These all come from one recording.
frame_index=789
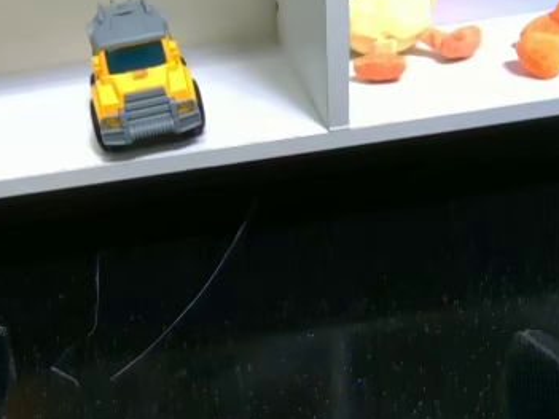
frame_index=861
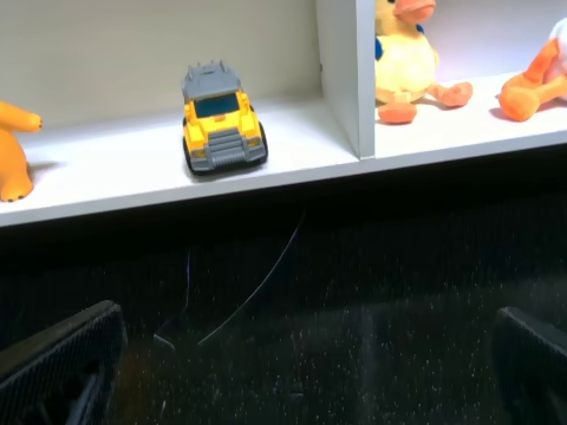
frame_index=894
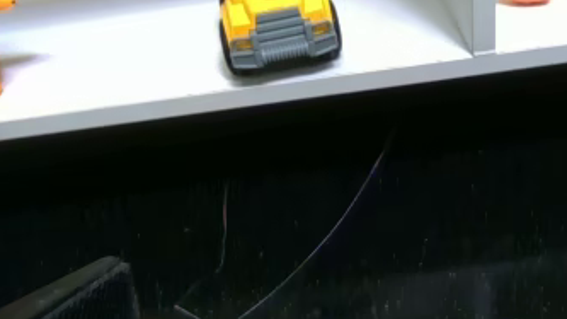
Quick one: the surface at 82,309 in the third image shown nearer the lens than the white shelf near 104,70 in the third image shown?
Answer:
yep
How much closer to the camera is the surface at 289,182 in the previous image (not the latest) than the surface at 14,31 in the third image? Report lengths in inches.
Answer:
5.3 inches
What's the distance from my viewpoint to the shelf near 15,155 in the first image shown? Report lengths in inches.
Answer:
about 11.8 inches
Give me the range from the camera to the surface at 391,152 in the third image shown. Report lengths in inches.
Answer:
about 15.8 inches
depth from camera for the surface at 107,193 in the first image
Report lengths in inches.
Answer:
about 17.7 inches
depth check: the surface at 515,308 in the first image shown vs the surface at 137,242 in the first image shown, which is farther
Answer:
the surface at 137,242 in the first image shown
